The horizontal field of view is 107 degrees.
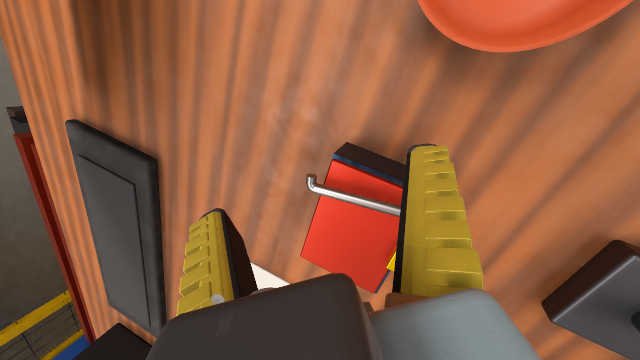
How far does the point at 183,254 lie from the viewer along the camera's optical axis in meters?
0.484

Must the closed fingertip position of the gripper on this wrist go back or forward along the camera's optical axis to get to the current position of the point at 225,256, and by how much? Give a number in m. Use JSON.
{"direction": "back", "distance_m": 0.041}

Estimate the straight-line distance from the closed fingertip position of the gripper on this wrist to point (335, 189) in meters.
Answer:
0.079

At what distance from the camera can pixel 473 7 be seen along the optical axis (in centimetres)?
18.6

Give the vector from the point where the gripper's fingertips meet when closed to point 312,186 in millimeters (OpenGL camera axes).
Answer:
(-6, 5, -81)

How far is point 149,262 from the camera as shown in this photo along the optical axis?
0.500m

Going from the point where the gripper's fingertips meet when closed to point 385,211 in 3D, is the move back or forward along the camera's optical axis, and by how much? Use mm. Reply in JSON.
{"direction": "forward", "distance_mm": 64}

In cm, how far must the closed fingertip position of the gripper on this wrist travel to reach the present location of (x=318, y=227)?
12.7

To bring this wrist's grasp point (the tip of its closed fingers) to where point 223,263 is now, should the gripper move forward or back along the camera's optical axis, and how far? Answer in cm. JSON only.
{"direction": "back", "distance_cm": 4.5}

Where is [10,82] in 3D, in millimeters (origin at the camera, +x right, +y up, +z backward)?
(-2027, 639, -1572)

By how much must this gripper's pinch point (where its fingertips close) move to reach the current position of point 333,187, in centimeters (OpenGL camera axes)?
(1.4, 0.3, -9.5)

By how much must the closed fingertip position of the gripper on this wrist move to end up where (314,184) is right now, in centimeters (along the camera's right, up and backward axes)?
(-0.4, 0.6, -8.2)

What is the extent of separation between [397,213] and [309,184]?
81 millimetres

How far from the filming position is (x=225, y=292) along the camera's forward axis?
8.3 centimetres

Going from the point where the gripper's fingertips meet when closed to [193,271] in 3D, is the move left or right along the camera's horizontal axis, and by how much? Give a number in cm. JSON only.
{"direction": "left", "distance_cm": 5.0}

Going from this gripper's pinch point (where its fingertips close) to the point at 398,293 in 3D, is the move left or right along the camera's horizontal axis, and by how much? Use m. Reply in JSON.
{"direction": "right", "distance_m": 0.021}

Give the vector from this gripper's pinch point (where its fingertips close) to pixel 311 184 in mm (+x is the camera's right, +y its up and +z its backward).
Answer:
(-7, 6, -81)

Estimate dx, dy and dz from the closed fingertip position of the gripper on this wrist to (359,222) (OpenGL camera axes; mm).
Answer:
(41, -32, -100)
